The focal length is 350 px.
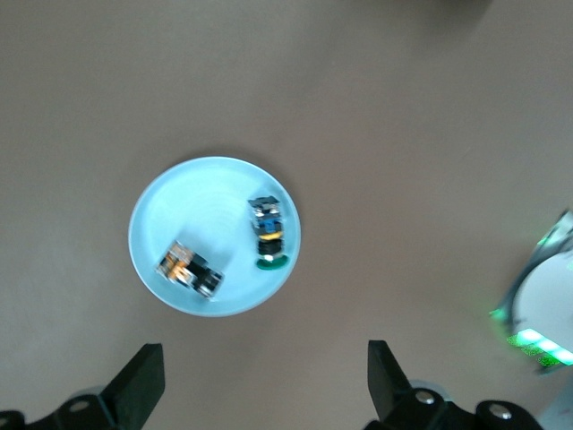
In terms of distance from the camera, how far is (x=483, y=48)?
419 mm

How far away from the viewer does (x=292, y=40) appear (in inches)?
14.33

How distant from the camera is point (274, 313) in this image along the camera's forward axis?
444 millimetres

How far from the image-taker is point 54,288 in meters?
0.370

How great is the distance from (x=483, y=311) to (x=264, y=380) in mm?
348

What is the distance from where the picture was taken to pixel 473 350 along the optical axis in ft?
1.805

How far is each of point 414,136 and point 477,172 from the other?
112 millimetres

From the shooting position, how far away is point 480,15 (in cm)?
40.8

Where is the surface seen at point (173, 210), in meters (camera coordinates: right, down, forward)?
(-0.126, -0.010, 0.378)

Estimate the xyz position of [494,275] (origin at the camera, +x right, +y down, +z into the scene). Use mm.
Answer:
(310, 85, 520)

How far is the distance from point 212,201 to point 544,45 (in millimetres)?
460

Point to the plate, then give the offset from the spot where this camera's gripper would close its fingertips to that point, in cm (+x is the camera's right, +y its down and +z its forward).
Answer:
(156,223), offset (-13.4, -5.7, 21.2)

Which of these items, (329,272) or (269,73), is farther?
(329,272)

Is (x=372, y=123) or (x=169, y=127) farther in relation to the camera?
(x=372, y=123)

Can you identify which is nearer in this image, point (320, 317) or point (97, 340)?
point (97, 340)

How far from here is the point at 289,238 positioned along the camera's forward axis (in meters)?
0.409

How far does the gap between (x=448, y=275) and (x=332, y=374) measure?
218 mm

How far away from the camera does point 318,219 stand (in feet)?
1.396
